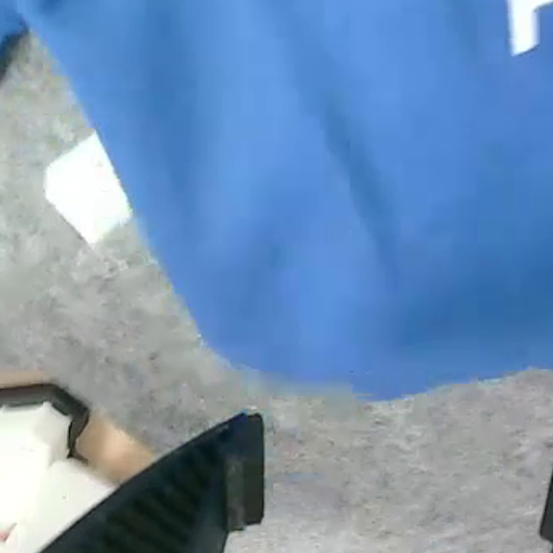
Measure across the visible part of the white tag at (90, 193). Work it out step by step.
Physical size ≈ 2.2 cm
Edge pixels: (63, 155), (115, 228)
Size in the image = √((115 − 63)² + (228 − 155)²) = 90 px
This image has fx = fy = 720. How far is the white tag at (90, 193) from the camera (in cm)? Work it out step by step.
Depth = focal length × physical size ÷ size in the image = 720 × 2.2 ÷ 90 = 17.6 cm
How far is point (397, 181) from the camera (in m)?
0.161
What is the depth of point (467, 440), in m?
0.213
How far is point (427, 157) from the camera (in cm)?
15.7
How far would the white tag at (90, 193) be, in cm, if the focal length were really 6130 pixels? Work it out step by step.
Depth = focal length × physical size ÷ size in the image = 6130 × 2.2 ÷ 90 = 149.8 cm
